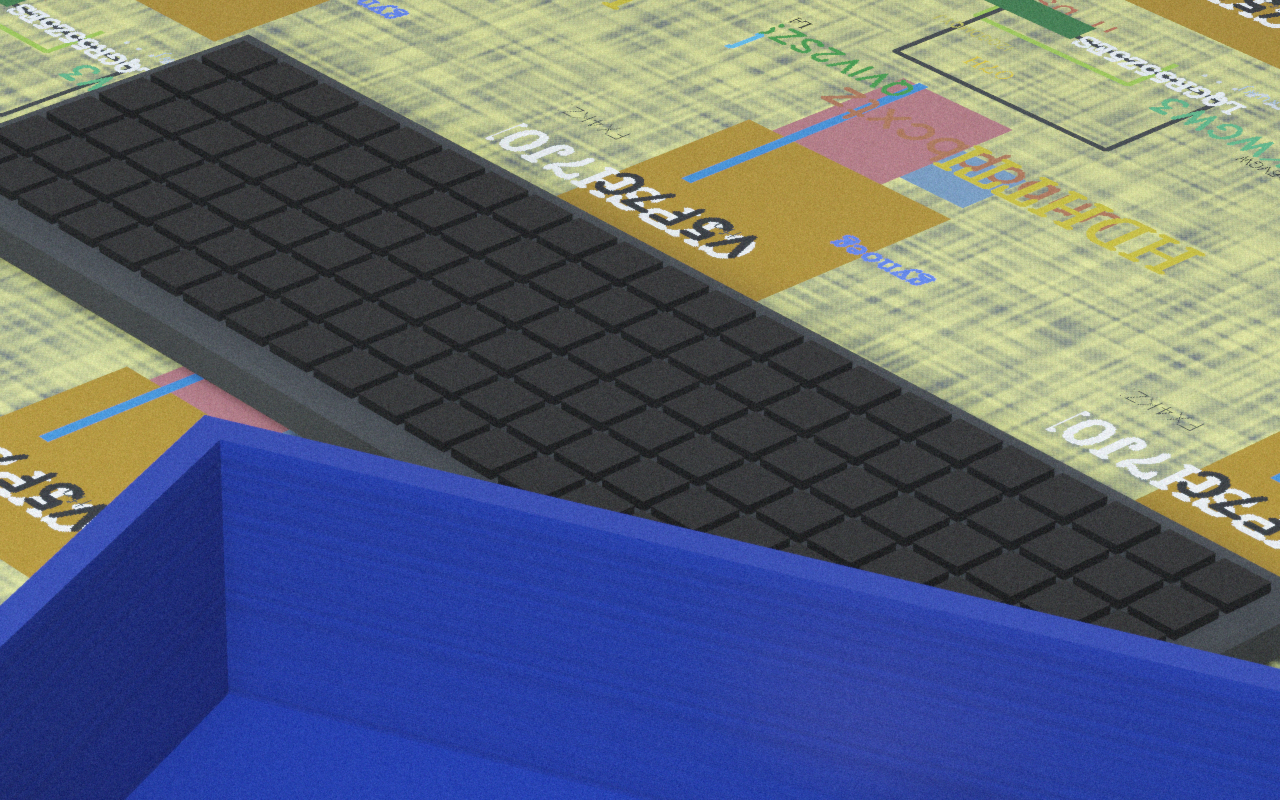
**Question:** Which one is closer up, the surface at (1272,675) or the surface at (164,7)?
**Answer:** the surface at (1272,675)

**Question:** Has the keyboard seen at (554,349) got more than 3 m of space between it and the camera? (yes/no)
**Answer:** no

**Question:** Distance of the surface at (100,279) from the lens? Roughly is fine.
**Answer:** It's about 1.5 m away.

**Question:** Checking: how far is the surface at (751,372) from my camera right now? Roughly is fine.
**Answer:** Approximately 1.5 m.

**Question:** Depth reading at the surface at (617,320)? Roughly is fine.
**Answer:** About 1.5 m from the camera.

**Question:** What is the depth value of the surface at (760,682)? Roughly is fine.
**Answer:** 1.3 m, roughly.

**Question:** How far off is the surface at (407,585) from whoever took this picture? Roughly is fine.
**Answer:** Approximately 1.3 m.

